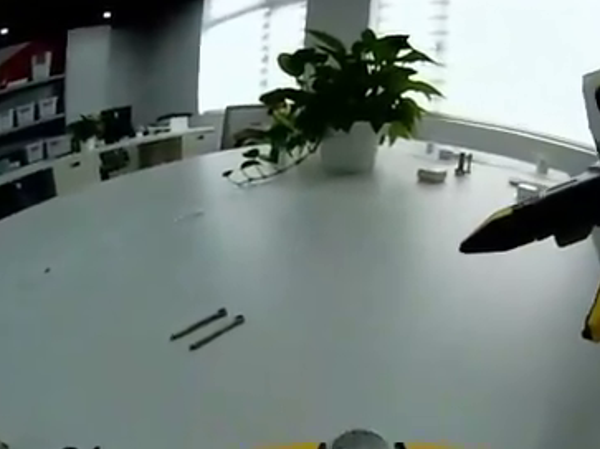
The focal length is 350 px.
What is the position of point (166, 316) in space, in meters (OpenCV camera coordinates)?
(-0.115, 0.072, 0.274)

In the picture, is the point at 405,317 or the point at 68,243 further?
the point at 68,243

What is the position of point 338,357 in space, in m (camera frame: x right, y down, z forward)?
(0.025, 0.089, 0.223)

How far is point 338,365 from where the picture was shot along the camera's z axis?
0.215 meters

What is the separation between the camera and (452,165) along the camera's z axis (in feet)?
3.454

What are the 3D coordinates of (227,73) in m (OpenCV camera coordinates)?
(-0.862, -1.734, 3.676)

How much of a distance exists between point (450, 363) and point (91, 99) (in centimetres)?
553.0

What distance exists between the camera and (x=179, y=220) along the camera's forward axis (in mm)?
518

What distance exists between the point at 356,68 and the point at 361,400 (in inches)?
29.40

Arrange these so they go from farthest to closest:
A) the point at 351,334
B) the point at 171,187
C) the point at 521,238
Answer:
the point at 171,187 → the point at 351,334 → the point at 521,238

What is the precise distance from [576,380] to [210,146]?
339.6 cm

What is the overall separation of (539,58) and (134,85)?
5.214 meters

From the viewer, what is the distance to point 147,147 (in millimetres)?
3497

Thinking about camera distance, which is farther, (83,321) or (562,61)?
(562,61)

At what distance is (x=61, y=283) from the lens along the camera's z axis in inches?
13.31

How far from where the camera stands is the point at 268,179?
775mm

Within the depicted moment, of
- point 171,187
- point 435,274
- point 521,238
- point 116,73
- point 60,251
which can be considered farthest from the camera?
point 116,73

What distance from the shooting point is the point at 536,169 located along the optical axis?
4.309 feet

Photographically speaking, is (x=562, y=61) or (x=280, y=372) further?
(x=562, y=61)

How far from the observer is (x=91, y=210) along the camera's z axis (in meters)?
0.630

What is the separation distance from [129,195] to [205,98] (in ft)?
12.149

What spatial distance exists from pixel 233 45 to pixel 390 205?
3.673m

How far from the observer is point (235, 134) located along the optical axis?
2.027 meters
